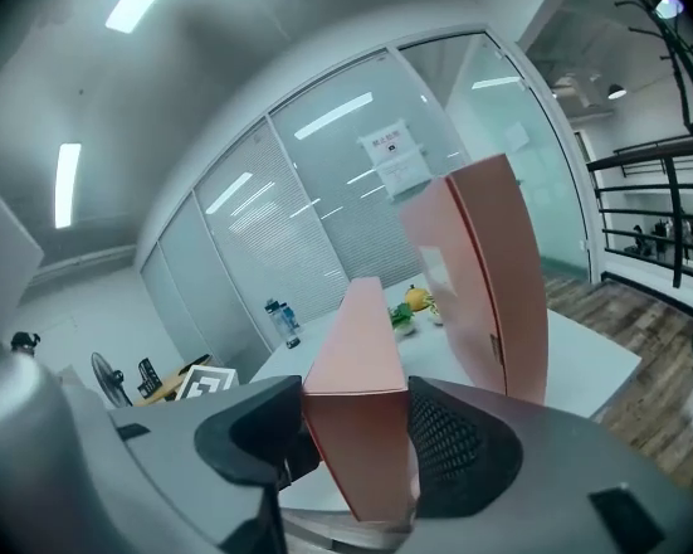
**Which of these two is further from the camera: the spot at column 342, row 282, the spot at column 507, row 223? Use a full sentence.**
Checking the spot at column 342, row 282 against the spot at column 507, row 223, the farther from the camera turns out to be the spot at column 342, row 282.

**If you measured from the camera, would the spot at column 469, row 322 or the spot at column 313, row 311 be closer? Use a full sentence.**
Depth-wise, of the spot at column 469, row 322 and the spot at column 313, row 311, the nearer is the spot at column 469, row 322.

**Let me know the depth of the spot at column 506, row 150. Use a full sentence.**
The depth at the spot at column 506, row 150 is 1.45 m.

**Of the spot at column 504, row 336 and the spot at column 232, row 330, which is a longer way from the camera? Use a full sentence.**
Checking the spot at column 504, row 336 against the spot at column 232, row 330, the farther from the camera turns out to be the spot at column 232, row 330.

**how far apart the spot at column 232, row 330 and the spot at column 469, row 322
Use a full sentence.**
The direct distance between the spot at column 232, row 330 and the spot at column 469, row 322 works out to 2.34 m.

